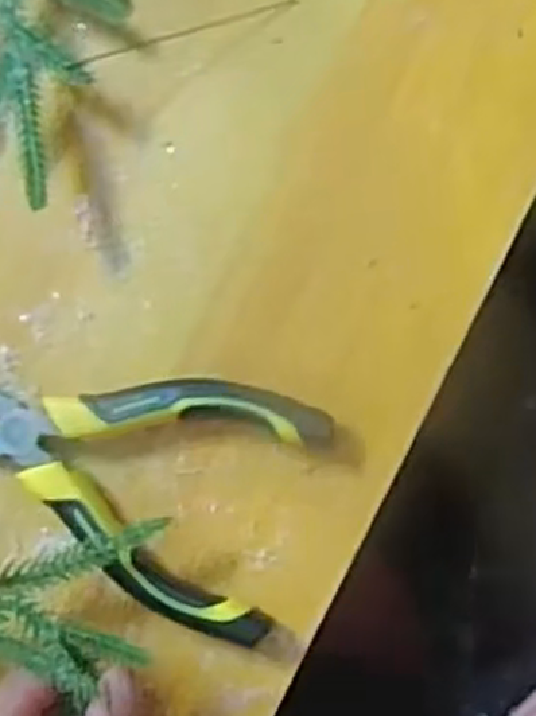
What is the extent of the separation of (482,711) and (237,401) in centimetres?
16.4

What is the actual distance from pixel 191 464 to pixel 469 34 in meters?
0.170

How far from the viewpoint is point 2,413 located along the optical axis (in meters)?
0.354

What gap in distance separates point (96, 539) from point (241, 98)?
15.8 centimetres

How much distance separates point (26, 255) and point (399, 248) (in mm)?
130

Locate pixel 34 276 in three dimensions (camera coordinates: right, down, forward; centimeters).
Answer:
(-8.2, -2.8, 37.1)

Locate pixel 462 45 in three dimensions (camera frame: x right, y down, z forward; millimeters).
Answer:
(65, -104, 357)

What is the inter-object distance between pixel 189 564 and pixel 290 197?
5.06 inches

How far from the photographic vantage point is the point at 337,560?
13.62 inches

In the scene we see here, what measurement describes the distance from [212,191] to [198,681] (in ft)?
0.548

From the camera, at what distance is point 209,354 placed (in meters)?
0.355

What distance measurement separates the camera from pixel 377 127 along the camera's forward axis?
1.172ft

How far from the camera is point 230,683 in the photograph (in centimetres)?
34.6

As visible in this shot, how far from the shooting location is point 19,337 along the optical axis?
37.0 cm

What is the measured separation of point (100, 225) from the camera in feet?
1.207

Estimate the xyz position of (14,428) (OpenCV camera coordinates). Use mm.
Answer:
(-85, 24, 352)

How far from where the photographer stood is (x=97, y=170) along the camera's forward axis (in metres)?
0.370

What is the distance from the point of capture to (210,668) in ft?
1.143
